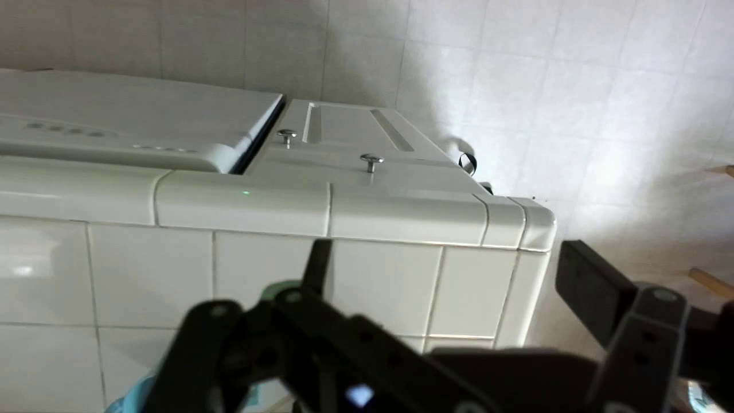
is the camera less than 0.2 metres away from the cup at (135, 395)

No.

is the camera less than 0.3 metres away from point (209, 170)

No.

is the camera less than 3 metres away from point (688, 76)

Yes.

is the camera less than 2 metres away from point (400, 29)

Yes.

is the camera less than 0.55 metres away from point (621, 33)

No.

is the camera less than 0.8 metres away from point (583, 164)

No.

